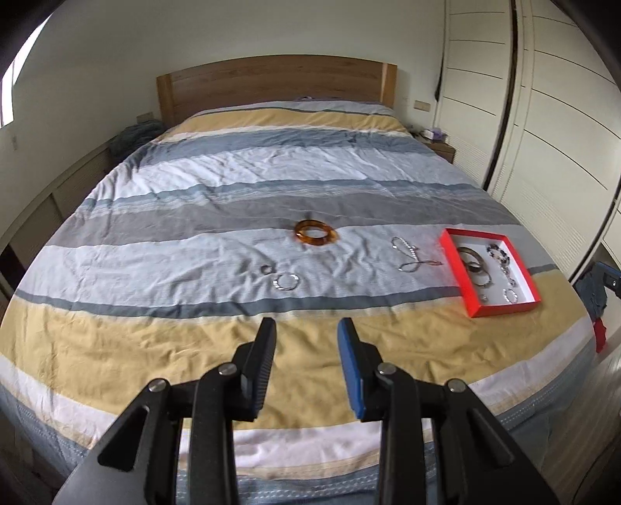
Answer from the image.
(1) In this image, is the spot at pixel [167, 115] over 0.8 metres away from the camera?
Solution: yes
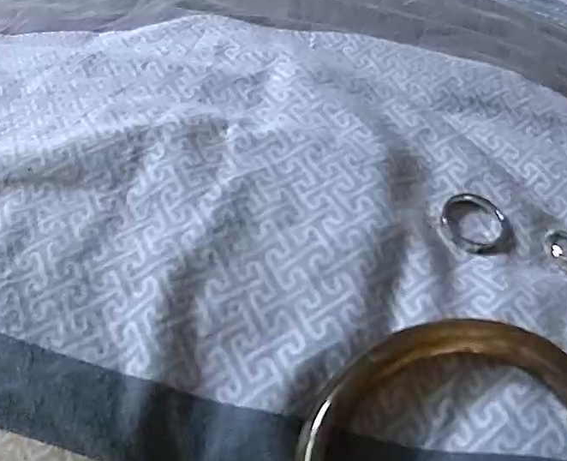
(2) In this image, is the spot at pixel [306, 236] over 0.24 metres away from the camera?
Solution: no
